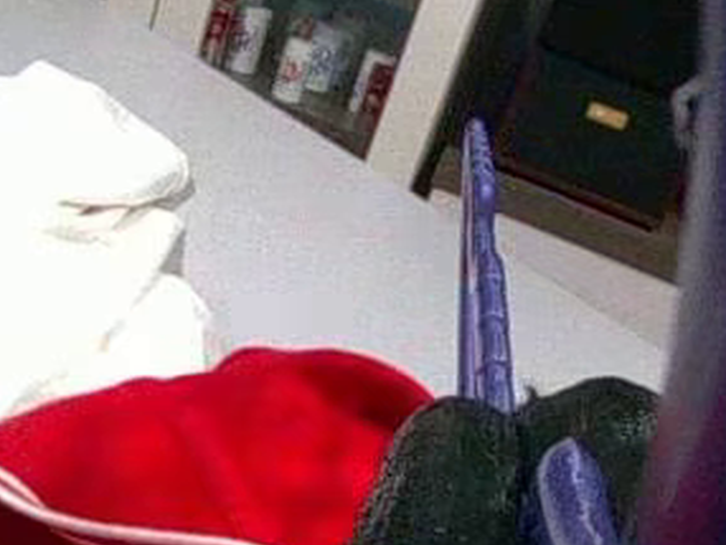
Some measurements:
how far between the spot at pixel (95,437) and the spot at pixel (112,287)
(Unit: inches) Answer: 8.1
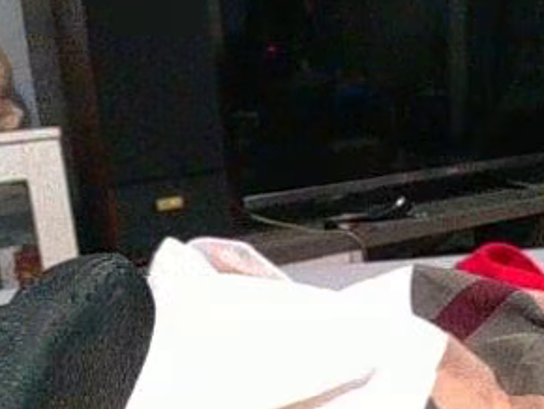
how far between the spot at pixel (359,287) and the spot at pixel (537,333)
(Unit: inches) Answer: 3.1
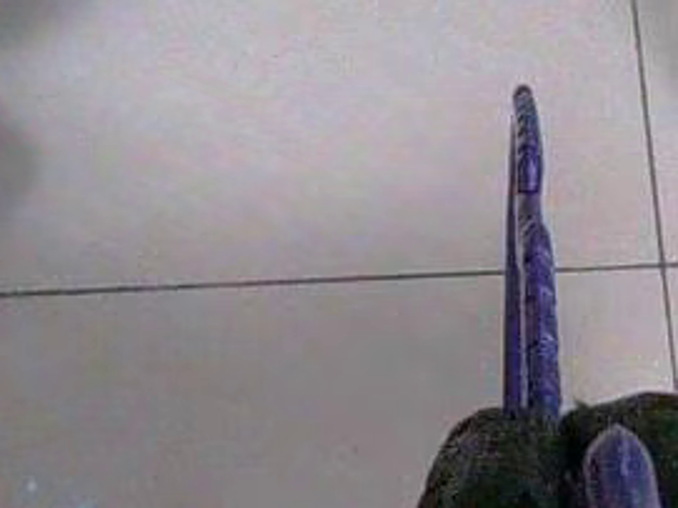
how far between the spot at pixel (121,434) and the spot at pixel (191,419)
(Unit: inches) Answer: 1.6
